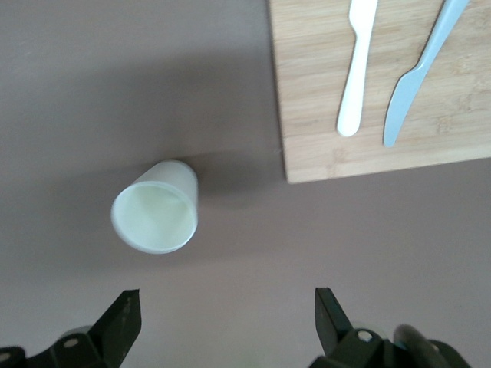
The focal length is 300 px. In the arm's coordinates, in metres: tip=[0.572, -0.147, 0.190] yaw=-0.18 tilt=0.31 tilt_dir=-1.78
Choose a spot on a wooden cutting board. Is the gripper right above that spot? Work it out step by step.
Wooden cutting board: pixel (446, 129)
Where the gripper would land: (237, 167)
Gap right in the picture ≈ 0.222 m
Gap up in the picture ≈ 0.044 m
Picture right, in the arm's axes = (cos(yaw), sin(yaw)) = (cos(-0.18), sin(-0.18)) = (0.984, -0.179)
Picture up, in the arm's axes = (-sin(yaw), cos(yaw)) = (0.179, 0.984)
Move = gap right × picture right + gap up × picture up = 0.222 × (0.984, -0.179) + 0.044 × (0.179, 0.984) = (0.226, 0.004) m
Goal = tip + move = (0.572, -0.147) + (0.226, 0.004) = (0.798, -0.143) m
Distance to move = √(0.226² + 0.004²) = 0.226 m
Lined up (within 0.02 m)? 0.226 ≥ 0.02, so no
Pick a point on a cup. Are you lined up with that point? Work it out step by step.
Cup: pixel (154, 214)
Where the gripper would land: (237, 167)
Gap right in the picture ≈ -0.090 m
Gap up in the picture ≈ -0.039 m
Picture right, in the arm's axes = (cos(yaw), sin(yaw)) = (cos(-0.18), sin(-0.18)) = (0.984, -0.179)
Picture up, in the arm's axes = (-sin(yaw), cos(yaw)) = (0.179, 0.984)
Move = gap right × picture right + gap up × picture up = -0.090 × (0.984, -0.179) + (-0.039) × (0.179, 0.984) = (-0.096, -0.022) m
Goal = tip + move = (0.572, -0.147) + (-0.096, -0.022) = (0.476, -0.169) m
Distance to move = √((-0.096)² + (-0.022)²) = 0.098 m
Lined up (within 0.02 m)? 0.098 ≥ 0.02, so no
